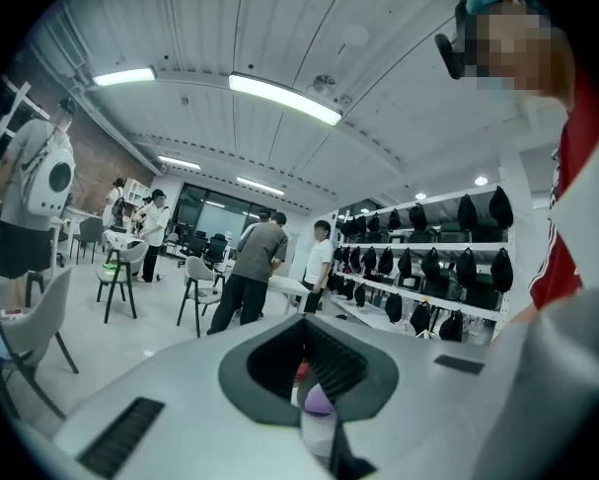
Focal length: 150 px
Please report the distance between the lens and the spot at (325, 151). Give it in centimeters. 229.0 centimeters
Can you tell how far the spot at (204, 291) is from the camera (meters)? 1.461 meters
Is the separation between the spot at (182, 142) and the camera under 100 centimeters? Nope
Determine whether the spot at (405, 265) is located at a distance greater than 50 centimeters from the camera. Yep
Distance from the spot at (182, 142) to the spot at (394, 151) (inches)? 167.8 inches
